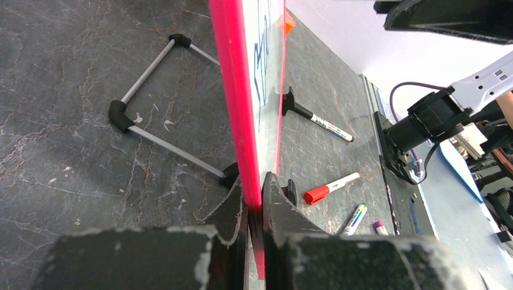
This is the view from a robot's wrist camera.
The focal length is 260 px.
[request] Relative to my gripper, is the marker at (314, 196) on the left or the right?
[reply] right
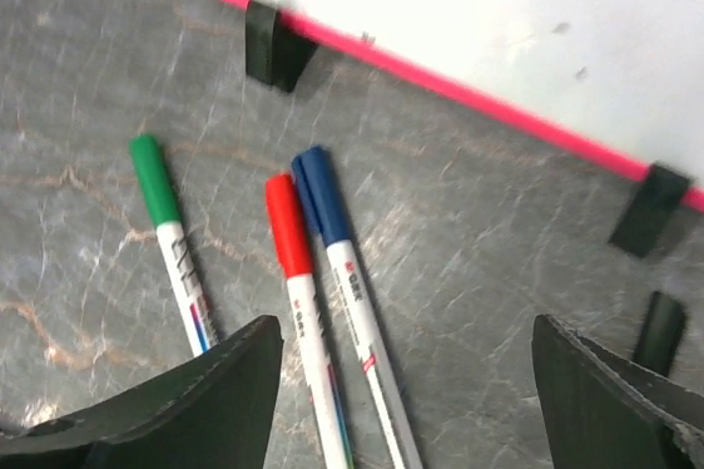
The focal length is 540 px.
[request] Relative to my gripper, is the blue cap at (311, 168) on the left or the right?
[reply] left
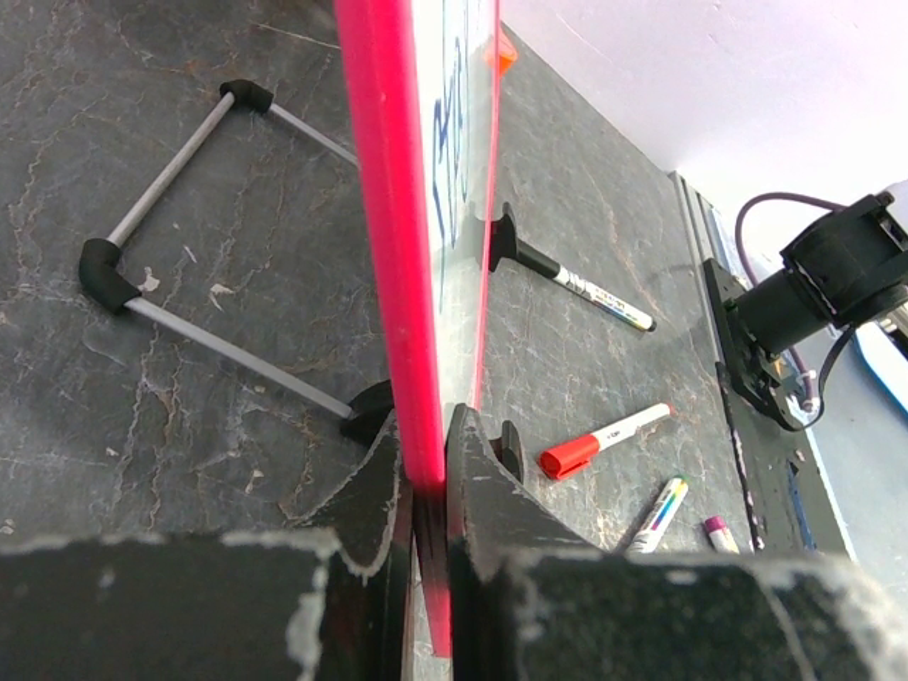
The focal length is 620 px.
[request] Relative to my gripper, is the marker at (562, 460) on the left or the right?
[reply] right
